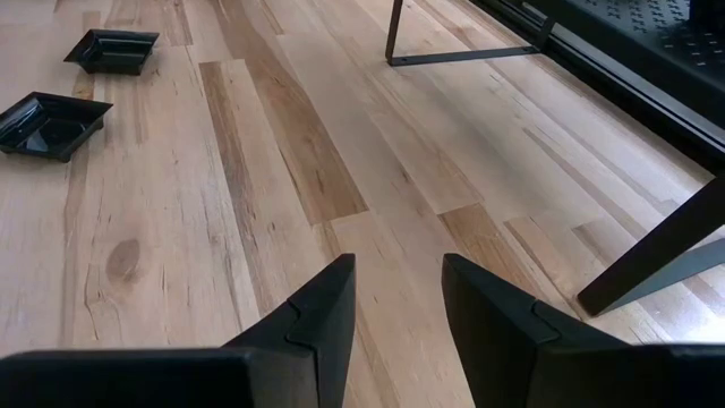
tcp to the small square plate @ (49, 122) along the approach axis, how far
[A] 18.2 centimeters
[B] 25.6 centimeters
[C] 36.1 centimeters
[A]
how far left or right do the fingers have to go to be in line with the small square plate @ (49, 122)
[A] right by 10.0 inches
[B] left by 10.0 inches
[B]
